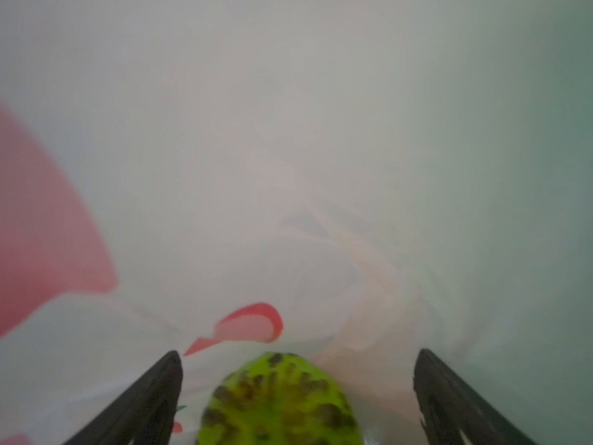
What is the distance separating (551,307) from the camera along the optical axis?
15.8cm

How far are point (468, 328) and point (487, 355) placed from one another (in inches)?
0.64

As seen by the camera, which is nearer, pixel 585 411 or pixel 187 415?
pixel 585 411

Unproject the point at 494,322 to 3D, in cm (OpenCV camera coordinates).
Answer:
(13.0, 6.1, 16.2)

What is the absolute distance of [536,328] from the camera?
0.508 feet

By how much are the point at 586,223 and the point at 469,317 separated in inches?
4.31

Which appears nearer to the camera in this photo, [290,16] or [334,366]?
[334,366]

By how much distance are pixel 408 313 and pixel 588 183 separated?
17.0cm

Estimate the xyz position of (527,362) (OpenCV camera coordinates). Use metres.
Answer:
(0.139, 0.079, 0.148)

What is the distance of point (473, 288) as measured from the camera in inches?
6.84

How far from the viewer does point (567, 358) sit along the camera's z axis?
0.145 meters

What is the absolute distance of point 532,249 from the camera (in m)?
0.176

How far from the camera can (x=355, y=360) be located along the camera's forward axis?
0.171m

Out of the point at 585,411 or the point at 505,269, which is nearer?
the point at 585,411

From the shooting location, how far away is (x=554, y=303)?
0.158m

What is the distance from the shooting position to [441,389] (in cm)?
7.6

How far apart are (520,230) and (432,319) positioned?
9.4 centimetres

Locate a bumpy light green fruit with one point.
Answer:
[280,404]
